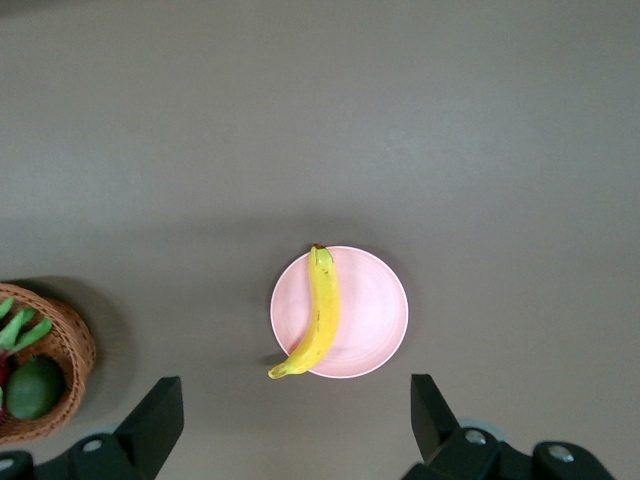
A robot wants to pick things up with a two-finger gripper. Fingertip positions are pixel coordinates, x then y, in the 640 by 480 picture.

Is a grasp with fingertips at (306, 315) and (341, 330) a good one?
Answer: Yes

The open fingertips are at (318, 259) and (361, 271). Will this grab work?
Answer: No

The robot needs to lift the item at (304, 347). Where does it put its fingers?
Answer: [[304, 306], [346, 320]]

